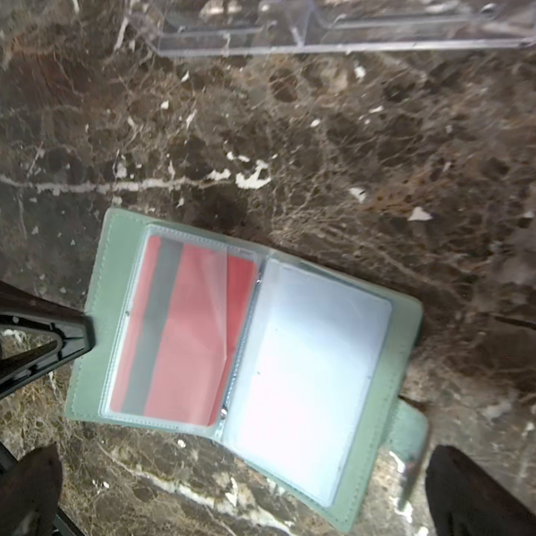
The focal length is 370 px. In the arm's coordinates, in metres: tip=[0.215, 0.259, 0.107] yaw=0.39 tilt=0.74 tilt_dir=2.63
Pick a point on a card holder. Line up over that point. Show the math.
Card holder: pixel (322, 371)
Going straight down, the gripper lands at: (330, 389)
Offset right in the picture ≈ -0.003 m
Offset up in the picture ≈ 0.007 m
Picture right, in the arm's axes = (cos(yaw), sin(yaw)) = (cos(0.39), sin(0.39)) = (0.925, 0.380)
Picture up, in the arm's axes = (-sin(yaw), cos(yaw)) = (-0.380, 0.925)
Move = offset right × picture right + offset up × picture up = -0.003 × (0.925, 0.380) + 0.007 × (-0.380, 0.925) = (-0.005, 0.005) m
Target = tip + move = (0.215, 0.259) + (-0.005, 0.005) = (0.210, 0.264) m
Length of the move = √((-0.005)² + 0.005²) = 0.007 m
Lined up already (within 0.02 m)? 0.007 < 0.02, so yes
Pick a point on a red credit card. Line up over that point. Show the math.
Red credit card: pixel (179, 331)
Going straight down, the gripper lands at: (330, 389)
Offset right in the picture ≈ -0.068 m
Offset up in the picture ≈ 0.023 m
Picture right, in the arm's axes = (cos(yaw), sin(yaw)) = (cos(0.39), sin(0.39)) = (0.925, 0.380)
Picture up, in the arm's axes = (-sin(yaw), cos(yaw)) = (-0.380, 0.925)
Move = offset right × picture right + offset up × picture up = -0.068 × (0.925, 0.380) + 0.023 × (-0.380, 0.925) = (-0.072, -0.005) m
Target = tip + move = (0.215, 0.259) + (-0.072, -0.005) = (0.143, 0.254) m
Length of the move = √((-0.072)² + (-0.005)²) = 0.072 m
Lined up already (within 0.02 m)? 0.072 ≥ 0.02, so no
